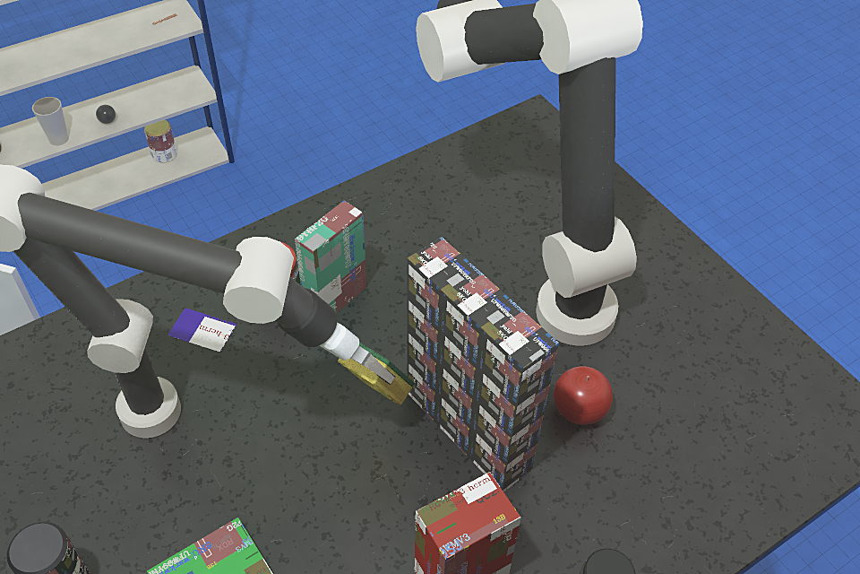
- How far does the box located at (333, 256) lie from the point of view of this shot? Use a full sentence.
- The z-distance from the camera to the box located at (333, 256) is 1.36 metres.
- Depth of the card located at (202, 329) from the viewer? Use a full sentence.
- Judging by eye, the card located at (202, 329) is 1.43 metres from the camera.
- What distance is the sponge located at (373, 378) from the camera at? Use a full sentence.
- Along the camera's viewing axis, the sponge located at (373, 378) is 1.17 metres out.
- Where along the depth axis is pixel (485, 465), counting from the camera? Use a full sentence.
- From the lens, pixel (485, 465) is about 1.27 metres away.
- Depth-wise, pixel (22, 455) or pixel (459, 540): which comes first? Use a full sentence.
- Of pixel (22, 455) and pixel (459, 540), the one in front from the camera's view is pixel (459, 540).
